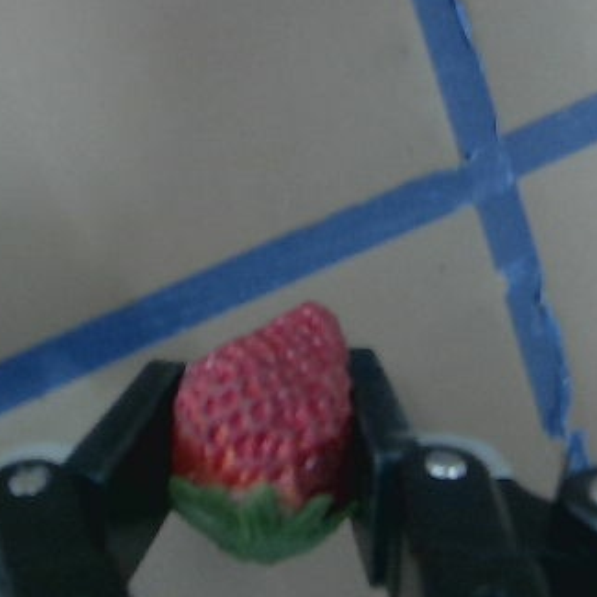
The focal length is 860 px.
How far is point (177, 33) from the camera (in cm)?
15.7
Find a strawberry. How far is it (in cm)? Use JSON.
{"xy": [261, 406], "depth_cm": 13.1}
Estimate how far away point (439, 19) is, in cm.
16.7
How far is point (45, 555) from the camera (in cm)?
9.2
